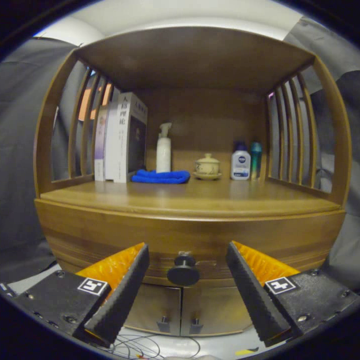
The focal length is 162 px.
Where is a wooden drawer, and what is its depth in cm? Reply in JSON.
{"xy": [190, 240], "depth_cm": 18.8}
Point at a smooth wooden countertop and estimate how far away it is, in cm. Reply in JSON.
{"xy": [190, 200], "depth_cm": 24.7}
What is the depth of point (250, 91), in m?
0.461
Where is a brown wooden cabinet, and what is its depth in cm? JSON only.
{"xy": [75, 235], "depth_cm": 19.5}
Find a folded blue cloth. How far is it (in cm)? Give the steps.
Pixel: (161, 175)
Endpoints: (132, 176), (189, 177)
Size in the image = sqrt((189 - 132)**2 + (177 - 176)**2) = 57 px
Physical size ~ 14.3 cm
Depth = focal length * physical size / size in the image = 162 * 14.3 / 57 = 40.6 cm
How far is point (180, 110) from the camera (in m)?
0.506
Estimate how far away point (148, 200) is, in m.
0.233
